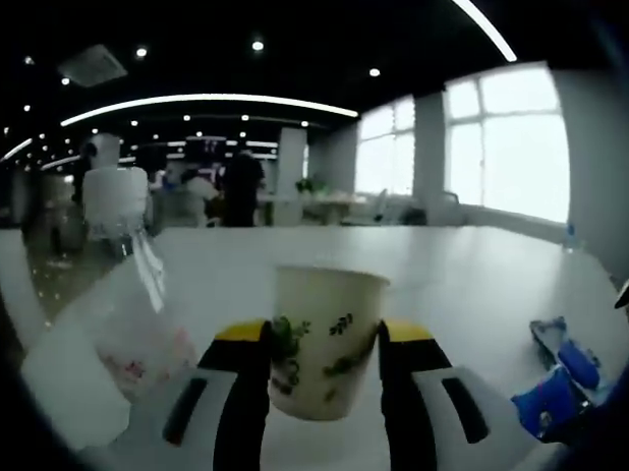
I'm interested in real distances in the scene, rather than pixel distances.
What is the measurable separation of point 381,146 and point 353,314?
13.695 feet

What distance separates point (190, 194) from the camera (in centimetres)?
183.6

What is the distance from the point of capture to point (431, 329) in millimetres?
236

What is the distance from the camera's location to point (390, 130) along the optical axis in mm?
3402

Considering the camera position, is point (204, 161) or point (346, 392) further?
point (204, 161)

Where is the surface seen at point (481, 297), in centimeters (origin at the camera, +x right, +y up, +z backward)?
(31.2, -11.9, -30.3)

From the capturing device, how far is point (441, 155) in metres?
2.412

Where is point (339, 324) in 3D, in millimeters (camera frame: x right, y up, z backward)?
(10, -37, -85)

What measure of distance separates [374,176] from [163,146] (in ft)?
12.154

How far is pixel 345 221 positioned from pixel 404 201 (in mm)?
963

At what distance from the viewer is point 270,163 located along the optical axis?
5.246 meters

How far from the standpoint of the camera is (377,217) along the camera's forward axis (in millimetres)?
2407

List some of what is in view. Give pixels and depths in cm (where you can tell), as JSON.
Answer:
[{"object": "paper cup", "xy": [326, 338], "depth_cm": 8.5}, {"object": "clear plastic bottle", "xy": [129, 287]}]

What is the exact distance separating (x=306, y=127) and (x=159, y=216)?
15.218ft

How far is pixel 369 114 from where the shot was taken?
3.892 meters

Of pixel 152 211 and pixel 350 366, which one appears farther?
pixel 152 211

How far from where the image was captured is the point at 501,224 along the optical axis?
1.686 meters

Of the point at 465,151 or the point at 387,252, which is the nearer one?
the point at 387,252
